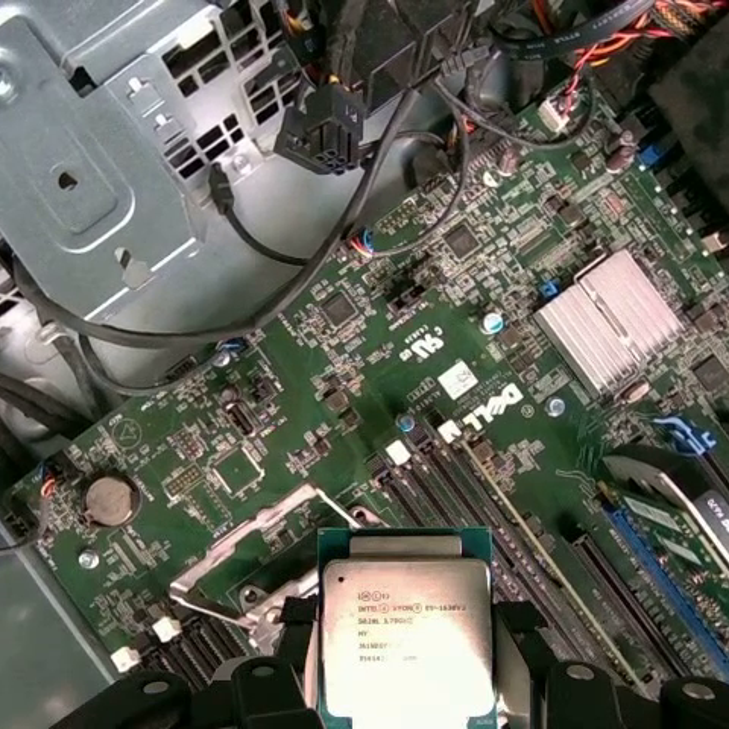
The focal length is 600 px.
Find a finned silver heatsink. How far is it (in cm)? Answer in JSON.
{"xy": [611, 319], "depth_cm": 24.1}
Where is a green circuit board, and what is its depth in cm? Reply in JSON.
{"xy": [302, 409], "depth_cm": 24.9}
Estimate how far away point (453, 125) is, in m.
0.257
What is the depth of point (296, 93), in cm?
22.9
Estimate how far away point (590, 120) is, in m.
0.247
